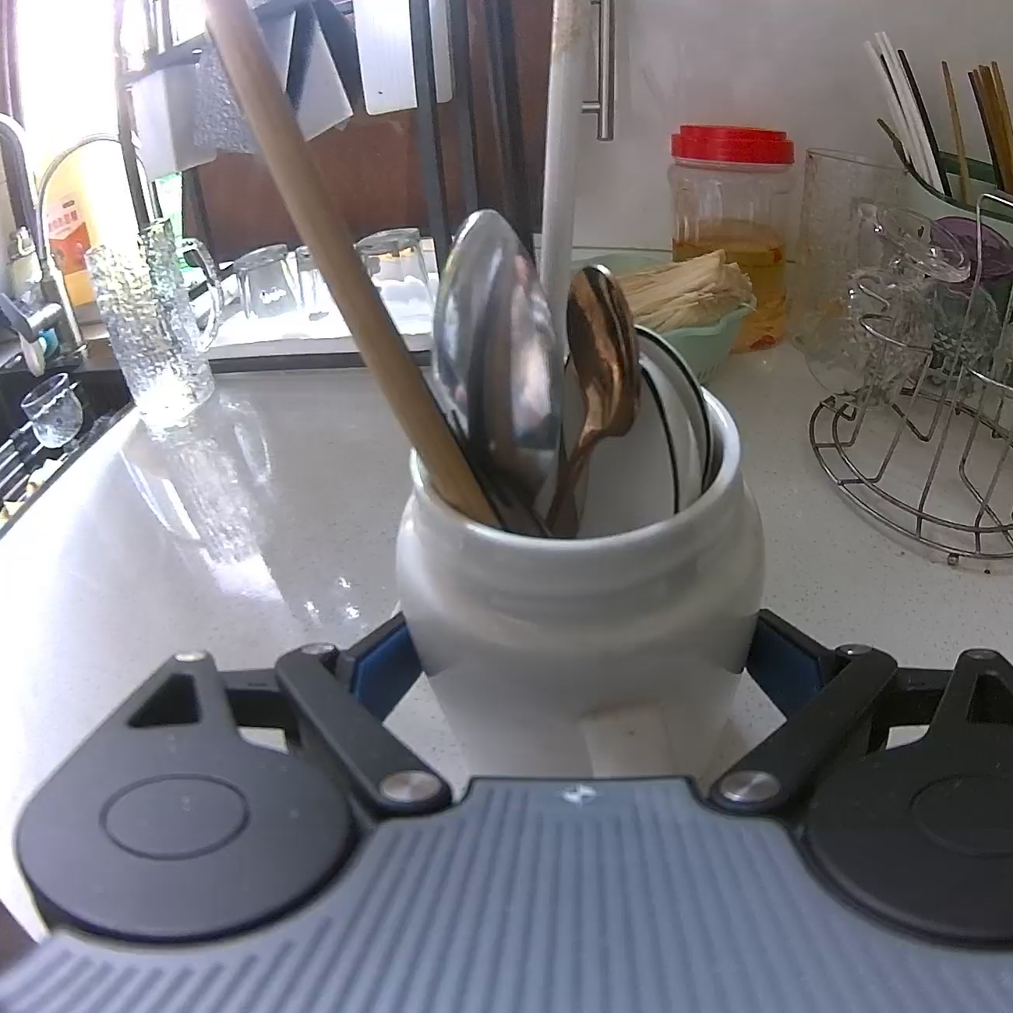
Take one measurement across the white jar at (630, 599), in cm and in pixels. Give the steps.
True size ≈ 6.4 cm
Edges: (414, 644), (762, 572)
Size in the image = √((762 - 414)² + (644 - 572)²) = 355 px
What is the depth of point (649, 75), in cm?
38.4
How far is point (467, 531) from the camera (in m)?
0.09
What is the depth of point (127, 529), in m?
0.28
